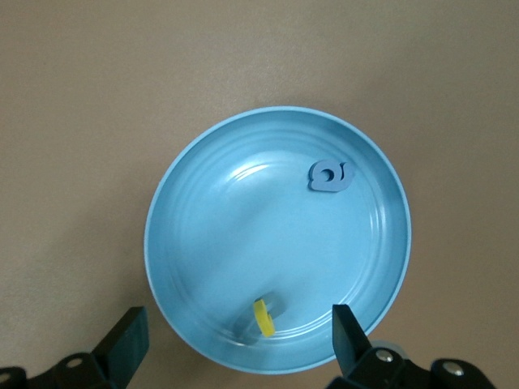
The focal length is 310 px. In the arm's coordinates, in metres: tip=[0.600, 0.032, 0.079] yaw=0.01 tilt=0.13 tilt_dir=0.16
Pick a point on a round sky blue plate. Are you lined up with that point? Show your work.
Round sky blue plate: pixel (199, 251)
Going straight down, the gripper lands at: (232, 262)
Offset right in the image ≈ -0.025 m
Offset up in the image ≈ 0.010 m
Image right, in the arm's axes = (cos(yaw), sin(yaw)) = (cos(0.01), sin(0.01)) = (1.000, 0.010)
Image up, in the arm's axes = (-sin(yaw), cos(yaw)) = (-0.010, 1.000)
Move = offset right × image right + offset up × image up = -0.025 × (1.000, 0.010) + 0.010 × (-0.010, 1.000) = (-0.025, 0.010) m
Target = tip + move = (0.600, 0.032) + (-0.025, 0.010) = (0.575, 0.042) m
Length of the move = √((-0.025)² + 0.010²) = 0.027 m
Lined up (within 0.02 m)? 0.027 ≥ 0.02, so no
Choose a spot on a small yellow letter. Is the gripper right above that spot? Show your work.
Small yellow letter: pixel (262, 316)
Going straight down, the gripper lands at: (232, 262)
Offset right in the image ≈ 0.021 m
Offset up in the image ≈ -0.036 m
Image right, in the arm's axes = (cos(yaw), sin(yaw)) = (cos(0.01), sin(0.01)) = (1.000, 0.010)
Image up, in the arm's axes = (-sin(yaw), cos(yaw)) = (-0.010, 1.000)
Move = offset right × image right + offset up × image up = 0.021 × (1.000, 0.010) + (-0.036) × (-0.010, 1.000) = (0.021, -0.036) m
Target = tip + move = (0.600, 0.032) + (0.021, -0.036) = (0.621, -0.004) m
Length of the move = √(0.021² + (-0.036)²) = 0.042 m
Lined up (within 0.02 m)? 0.042 ≥ 0.02, so no
